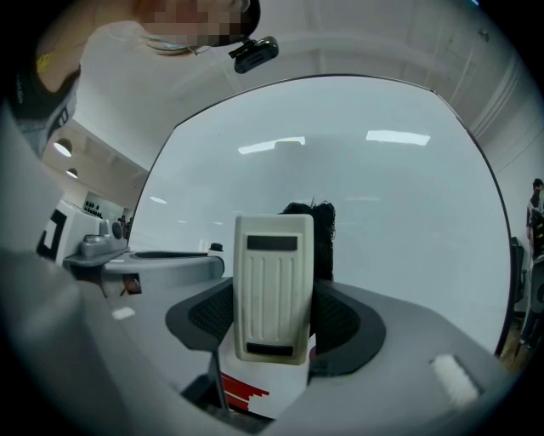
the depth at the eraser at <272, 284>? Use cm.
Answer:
7 centimeters
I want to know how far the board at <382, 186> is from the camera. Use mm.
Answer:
153 millimeters
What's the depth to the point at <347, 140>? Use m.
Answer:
0.19 meters
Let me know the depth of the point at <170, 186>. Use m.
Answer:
0.31 meters
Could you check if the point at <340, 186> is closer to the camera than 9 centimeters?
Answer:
No
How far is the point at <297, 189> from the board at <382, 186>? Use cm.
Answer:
13 centimeters
